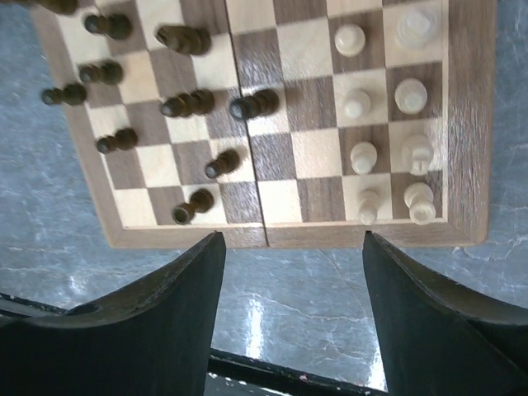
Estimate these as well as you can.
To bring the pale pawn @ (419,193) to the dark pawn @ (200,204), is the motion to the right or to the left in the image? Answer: Left
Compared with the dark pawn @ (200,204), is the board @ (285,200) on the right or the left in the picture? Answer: Right
